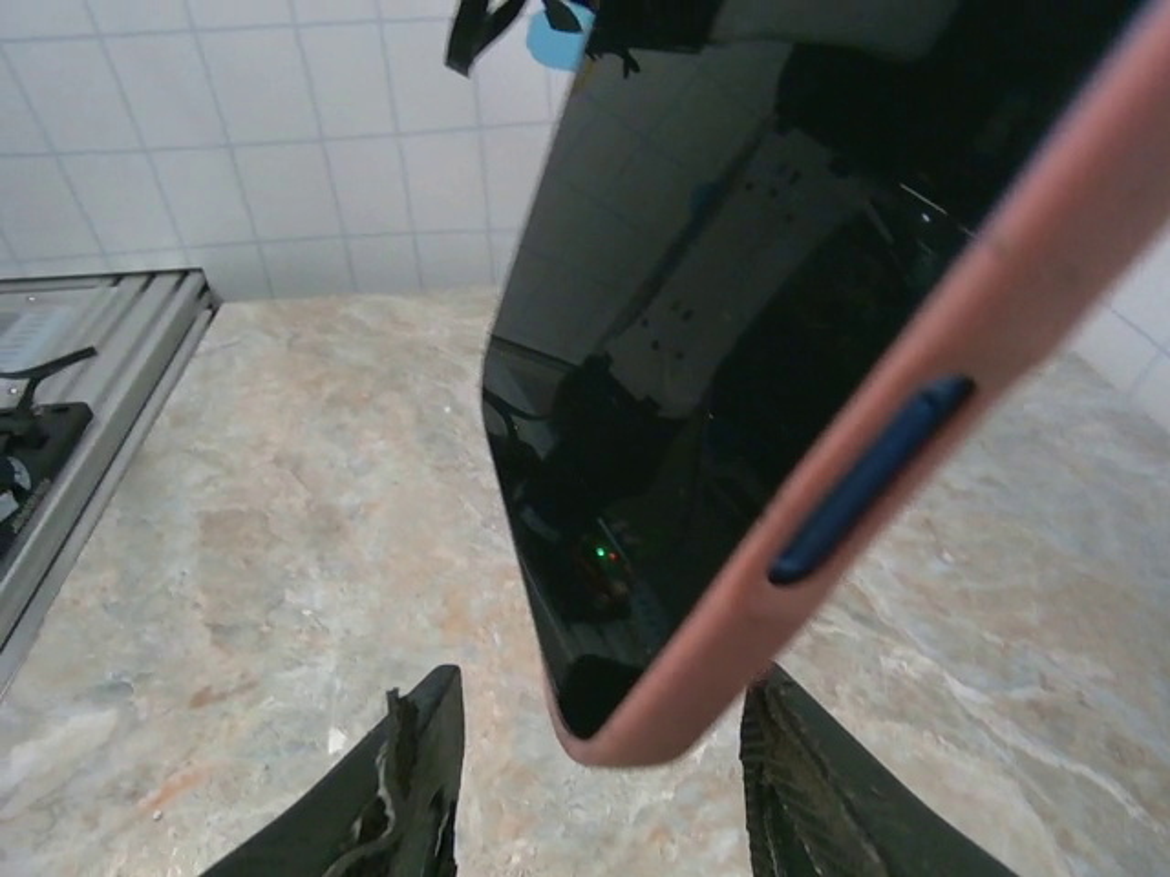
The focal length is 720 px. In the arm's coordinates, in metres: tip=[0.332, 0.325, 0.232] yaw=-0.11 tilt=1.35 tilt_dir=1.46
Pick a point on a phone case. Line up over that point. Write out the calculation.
Phone case: pixel (1086, 201)
Spot straight below the gripper: (607, 700)
Gap right in the image: about 0.023 m
Gap up in the image: about -0.017 m (measured parallel to the ground, though from here the point appears above the landing spot)
Image right, in the arm's axes = (cos(yaw), sin(yaw)) = (cos(-0.11), sin(-0.11)) = (0.994, -0.110)
Image up, in the arm's axes = (-sin(yaw), cos(yaw)) = (0.110, 0.994)
Move = gap right * image right + gap up * image up = 0.023 * (0.994, -0.110) + (-0.017) * (0.110, 0.994) = (0.021, -0.019) m
Goal = tip + move = (0.332, 0.325) + (0.021, -0.019) = (0.353, 0.306) m
Length of the move = sqrt(0.021^2 + (-0.019)^2) = 0.028 m
Lined up before moving (within 0.02 m)? 0.028 >= 0.02, so no
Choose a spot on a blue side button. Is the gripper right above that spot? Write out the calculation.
Blue side button: pixel (920, 419)
Spot straight below the gripper: (607, 700)
Gap right in the image: about 0.019 m
Gap up in the image: about -0.016 m (measured parallel to the ground, though from here the point appears above the landing spot)
Image right, in the arm's axes = (cos(yaw), sin(yaw)) = (cos(-0.11), sin(-0.11)) = (0.994, -0.110)
Image up, in the arm's axes = (-sin(yaw), cos(yaw)) = (0.110, 0.994)
Move = gap right * image right + gap up * image up = 0.019 * (0.994, -0.110) + (-0.016) * (0.110, 0.994) = (0.017, -0.018) m
Goal = tip + move = (0.332, 0.325) + (0.017, -0.018) = (0.349, 0.307) m
Length of the move = sqrt(0.017^2 + (-0.018)^2) = 0.025 m
Lined up (within 0.02 m)? 0.025 >= 0.02, so no
